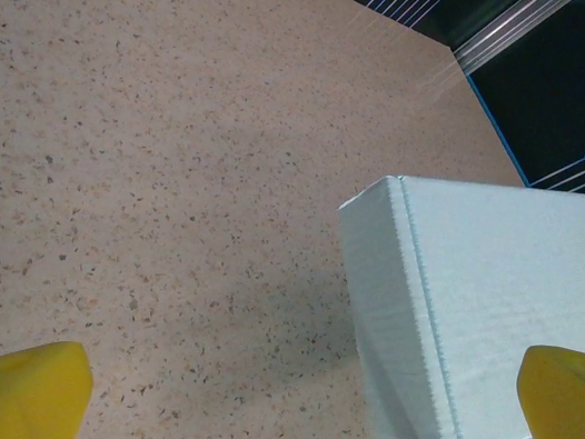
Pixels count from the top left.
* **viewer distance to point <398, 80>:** 54cm
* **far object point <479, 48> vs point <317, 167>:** point <479, 48>
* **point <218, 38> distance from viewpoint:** 34cm
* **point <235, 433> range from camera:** 21cm
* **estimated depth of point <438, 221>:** 17cm
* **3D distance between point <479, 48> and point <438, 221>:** 70cm
